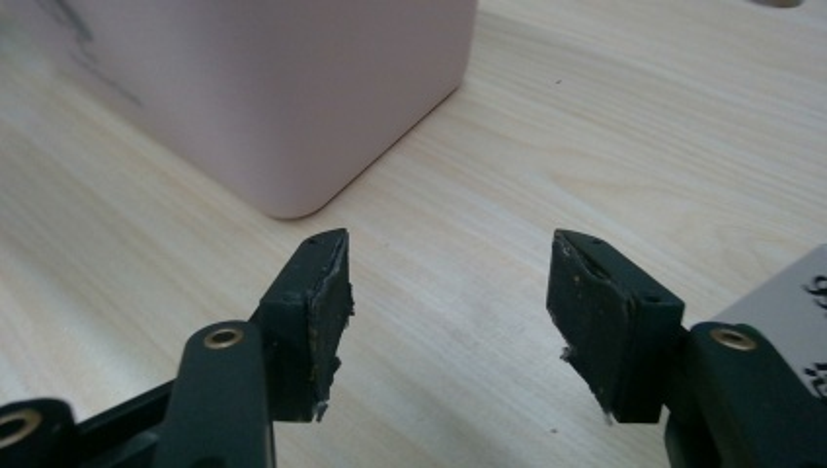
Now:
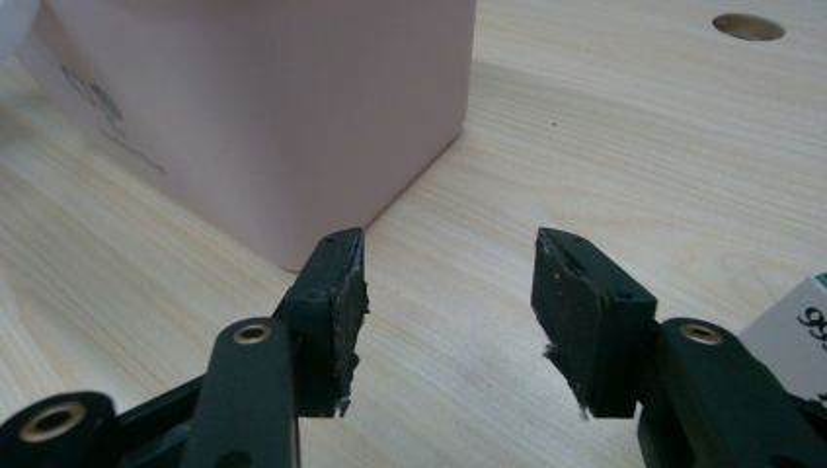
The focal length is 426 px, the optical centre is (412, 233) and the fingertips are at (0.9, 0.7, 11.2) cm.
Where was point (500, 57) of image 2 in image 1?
[507, 8]
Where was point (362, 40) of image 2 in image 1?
out of view
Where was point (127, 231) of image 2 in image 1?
[101, 167]
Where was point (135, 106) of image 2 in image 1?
[109, 30]
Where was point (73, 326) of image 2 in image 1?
[42, 264]
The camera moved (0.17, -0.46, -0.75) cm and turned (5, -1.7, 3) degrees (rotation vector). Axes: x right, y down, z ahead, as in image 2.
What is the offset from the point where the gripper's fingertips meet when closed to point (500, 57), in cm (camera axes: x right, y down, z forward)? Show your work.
In image 1: (507, 8)
Lens distortion: small
Without the rotation = (507, 8) rotated by (-5, 1.7, -3) degrees = (506, 48)
Disparity in y = 48 - 57 = -9 px, too small to triangulate
Estimated depth: about 31.4 cm
Right of the camera = (x - centre x) * depth / focal length = (500 - 412) * 31.4 / 426 = 6.5 cm
Down from the camera = (y - centre y) * depth / focal length = (57 - 233) * 31.4 / 426 = -13.0 cm
From the fingertips = (right, down, depth) - fingertips = (6.5, -13.0, 31.4) - (0.9, 0.7, 11.2) = (5.6, -13.7, 20.2) cm
Between the fingers? no
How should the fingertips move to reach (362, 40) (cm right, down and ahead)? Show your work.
In image 1: out of view, so can't triangulate
Estimated depth: about 14.8 cm
Right of the camera = (x - centre x) * depth / focal length = (362 - 412) * 14.8 / 426 = -1.7 cm
Down from the camera = (y - centre y) * depth / focal length = (40 - 233) * 14.8 / 426 = -6.7 cm
From the fingertips = (right, down, depth) - fingertips = (-1.7, -6.7, 14.8) - (0.9, 0.7, 11.2) = (-2.6, -7.4, 3.6) cm
Between the fingers? no
